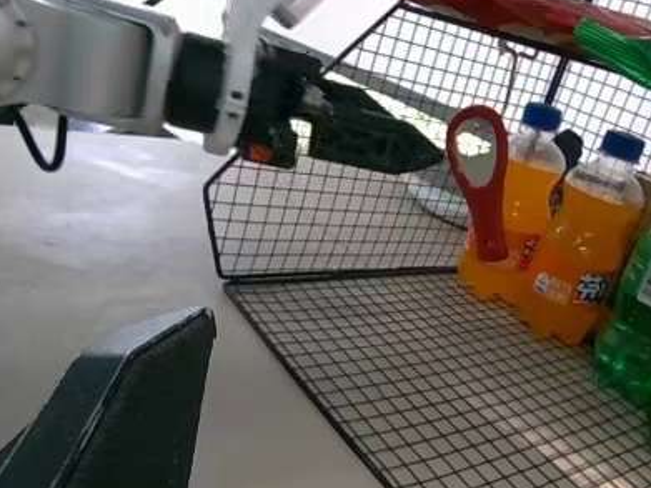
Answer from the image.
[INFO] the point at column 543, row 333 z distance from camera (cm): 46.3
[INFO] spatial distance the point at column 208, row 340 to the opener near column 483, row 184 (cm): 30.1
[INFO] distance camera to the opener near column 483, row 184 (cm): 37.9
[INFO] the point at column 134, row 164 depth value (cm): 62.6
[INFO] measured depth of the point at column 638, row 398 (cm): 41.1
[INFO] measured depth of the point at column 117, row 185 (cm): 57.1
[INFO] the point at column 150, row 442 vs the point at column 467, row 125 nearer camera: point at column 150, row 442
